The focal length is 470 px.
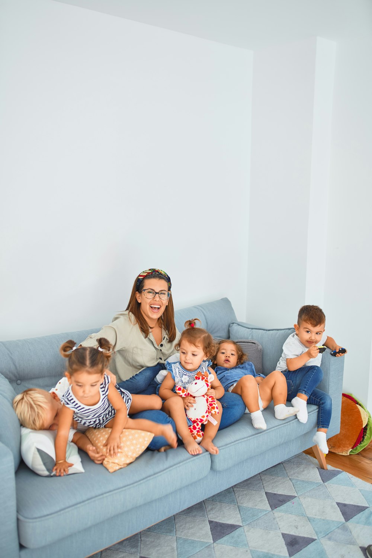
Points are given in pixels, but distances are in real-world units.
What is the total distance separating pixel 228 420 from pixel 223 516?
0.44 meters

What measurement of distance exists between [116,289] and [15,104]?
3.94 ft

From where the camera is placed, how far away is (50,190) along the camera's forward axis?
2637 millimetres

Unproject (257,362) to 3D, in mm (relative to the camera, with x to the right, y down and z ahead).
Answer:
(446, 517, 2932)

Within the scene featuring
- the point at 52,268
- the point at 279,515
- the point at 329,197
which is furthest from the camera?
the point at 329,197

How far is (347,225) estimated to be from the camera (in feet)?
10.5

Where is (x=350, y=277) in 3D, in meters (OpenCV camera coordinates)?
(1.12, -0.01, 3.20)

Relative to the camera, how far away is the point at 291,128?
10.9 feet

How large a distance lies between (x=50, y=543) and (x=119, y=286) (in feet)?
5.20

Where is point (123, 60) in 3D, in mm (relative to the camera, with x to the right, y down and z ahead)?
(-377, -1324, 2850)

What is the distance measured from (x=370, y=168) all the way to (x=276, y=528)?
220cm

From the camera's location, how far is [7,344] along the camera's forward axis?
236 centimetres

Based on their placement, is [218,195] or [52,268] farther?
[218,195]

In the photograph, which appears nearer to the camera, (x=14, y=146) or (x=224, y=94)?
(x=14, y=146)

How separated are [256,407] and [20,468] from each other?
3.81 ft

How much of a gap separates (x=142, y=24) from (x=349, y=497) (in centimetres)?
295

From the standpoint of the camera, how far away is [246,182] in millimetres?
3656

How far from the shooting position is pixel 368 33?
9.72 feet

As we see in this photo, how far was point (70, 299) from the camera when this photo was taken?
9.17ft

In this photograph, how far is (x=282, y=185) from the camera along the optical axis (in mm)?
3416

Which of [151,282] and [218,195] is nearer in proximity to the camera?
[151,282]

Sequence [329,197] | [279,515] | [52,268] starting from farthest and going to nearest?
[329,197], [52,268], [279,515]

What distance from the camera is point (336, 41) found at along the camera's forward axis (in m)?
3.17
